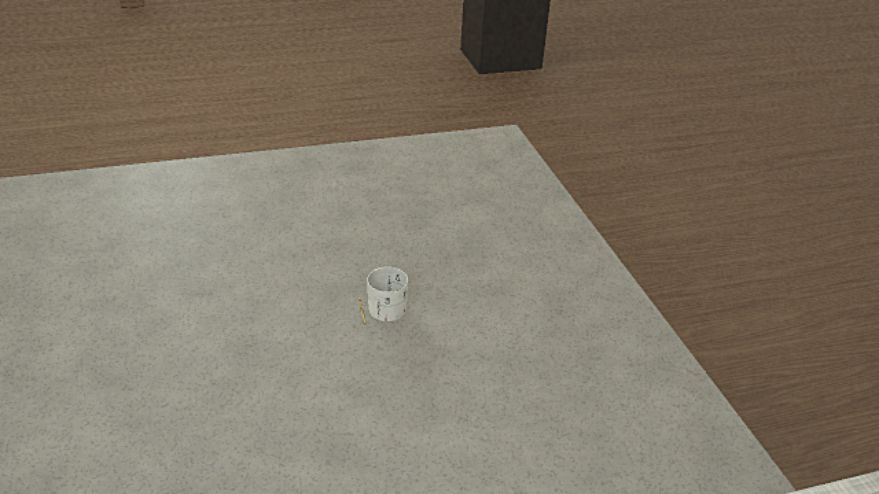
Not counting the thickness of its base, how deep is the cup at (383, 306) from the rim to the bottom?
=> 0.046 m.
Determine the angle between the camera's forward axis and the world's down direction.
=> 54 degrees.
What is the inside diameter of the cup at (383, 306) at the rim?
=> 0.055 m.
